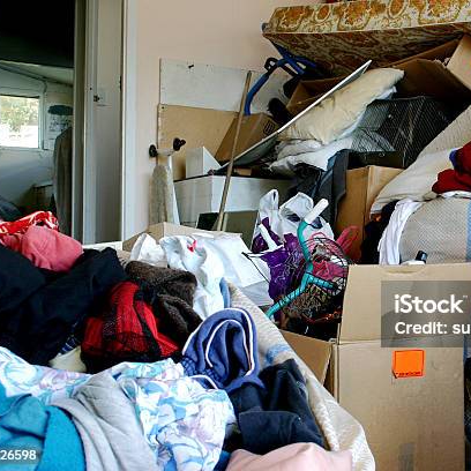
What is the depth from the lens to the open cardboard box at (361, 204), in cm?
268.0
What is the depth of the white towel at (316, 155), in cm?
292.8
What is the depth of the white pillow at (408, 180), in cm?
234.4
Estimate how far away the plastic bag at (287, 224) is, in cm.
264.8
